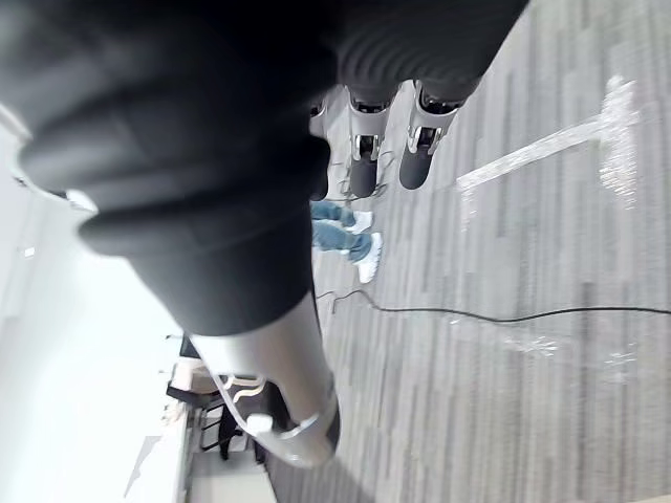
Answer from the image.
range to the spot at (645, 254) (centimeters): 58.2
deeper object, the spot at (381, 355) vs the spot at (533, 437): spot at (381, 355)
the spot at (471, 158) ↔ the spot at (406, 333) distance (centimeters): 65.8
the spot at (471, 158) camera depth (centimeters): 106.0
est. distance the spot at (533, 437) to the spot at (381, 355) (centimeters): 67.8
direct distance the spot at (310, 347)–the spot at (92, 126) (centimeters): 6.2
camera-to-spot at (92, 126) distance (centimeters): 4.5
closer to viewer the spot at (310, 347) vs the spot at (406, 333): spot at (310, 347)
